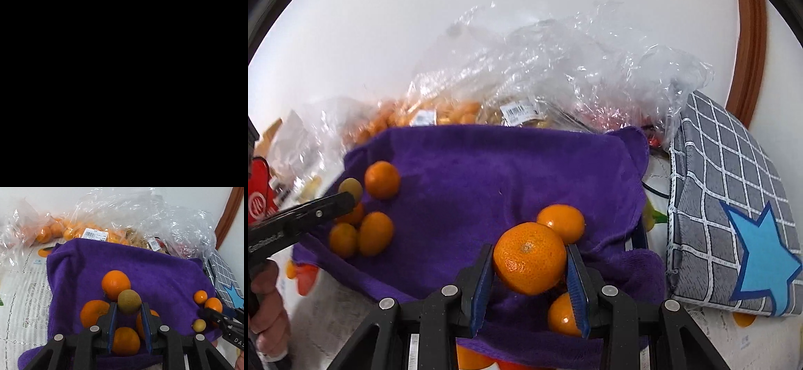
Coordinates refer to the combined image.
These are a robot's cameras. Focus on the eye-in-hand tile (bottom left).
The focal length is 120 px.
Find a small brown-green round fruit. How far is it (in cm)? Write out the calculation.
Position in the image: (129, 300)
Edges: (129, 289), (129, 314)
Span in the image = 314 - 289 = 25 px
Physical span ≈ 2.5 cm
Depth = focal length · physical span / span in the image = 120 · 2.5 / 25 = 12.0 cm
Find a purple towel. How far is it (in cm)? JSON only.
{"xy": [150, 269], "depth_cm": 26.3}
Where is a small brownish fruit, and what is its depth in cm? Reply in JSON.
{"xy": [199, 324], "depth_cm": 16.4}
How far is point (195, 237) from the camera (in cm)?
31.6
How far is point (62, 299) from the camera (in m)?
0.117
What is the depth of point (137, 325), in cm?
13.2
